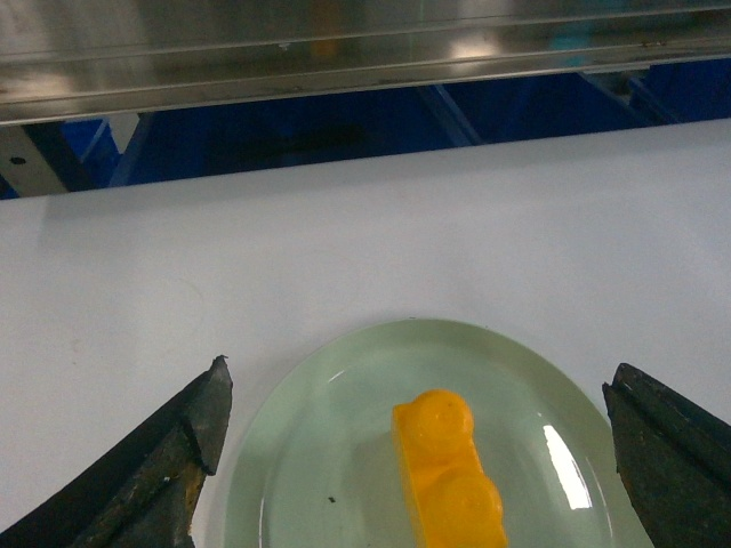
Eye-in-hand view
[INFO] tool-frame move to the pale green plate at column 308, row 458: 3.9 cm to the left, then 11.3 cm down, then 7.2 cm forward
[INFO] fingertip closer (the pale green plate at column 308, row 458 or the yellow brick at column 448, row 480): yellow brick
